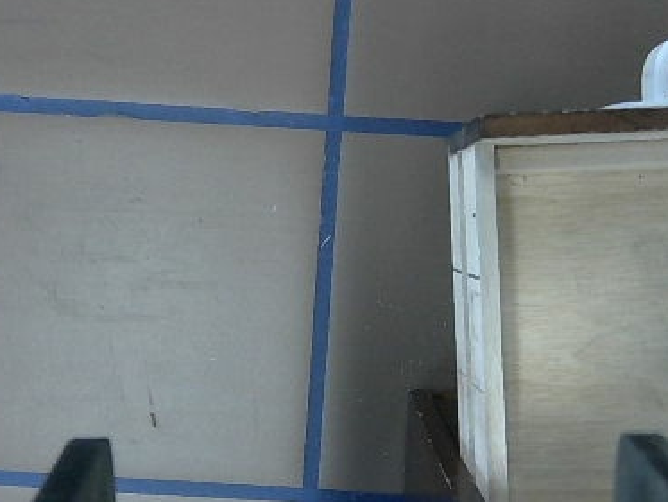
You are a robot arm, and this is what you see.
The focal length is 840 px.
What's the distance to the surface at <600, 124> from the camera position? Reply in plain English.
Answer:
Looking through the camera, the surface at <600, 124> is about 33 centimetres away.
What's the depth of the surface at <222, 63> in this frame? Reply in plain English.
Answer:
The depth of the surface at <222, 63> is 50 centimetres.
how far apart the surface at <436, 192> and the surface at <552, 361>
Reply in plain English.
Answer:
The direct distance between the surface at <436, 192> and the surface at <552, 361> works out to 15 centimetres.
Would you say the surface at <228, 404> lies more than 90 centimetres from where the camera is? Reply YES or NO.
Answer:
NO
